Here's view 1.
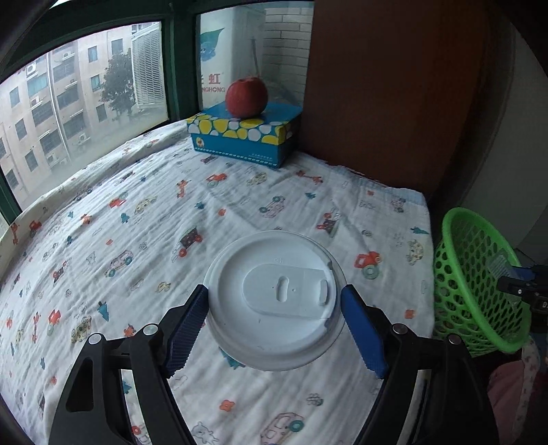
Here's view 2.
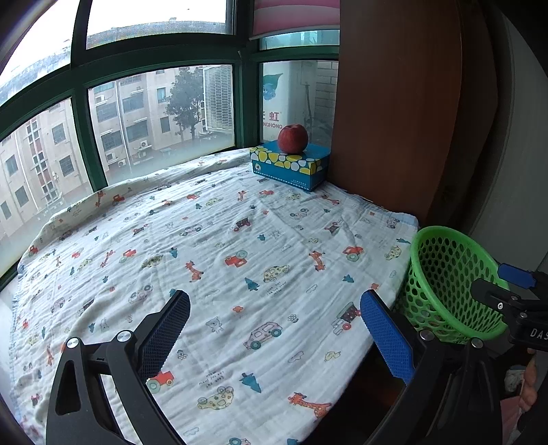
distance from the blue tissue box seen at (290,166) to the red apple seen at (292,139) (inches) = 3
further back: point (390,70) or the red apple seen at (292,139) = red apple seen at (292,139)
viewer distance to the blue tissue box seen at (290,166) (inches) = 21
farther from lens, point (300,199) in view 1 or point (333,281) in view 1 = point (300,199) in view 1
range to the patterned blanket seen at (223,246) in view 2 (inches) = 16
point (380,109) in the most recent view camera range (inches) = 15
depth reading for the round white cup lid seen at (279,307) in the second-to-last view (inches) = 4
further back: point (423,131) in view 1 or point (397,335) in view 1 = point (423,131) in view 1
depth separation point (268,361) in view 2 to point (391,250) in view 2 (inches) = 6
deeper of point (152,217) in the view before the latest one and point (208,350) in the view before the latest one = point (152,217) in the view before the latest one
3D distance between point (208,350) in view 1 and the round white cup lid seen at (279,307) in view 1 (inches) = 5
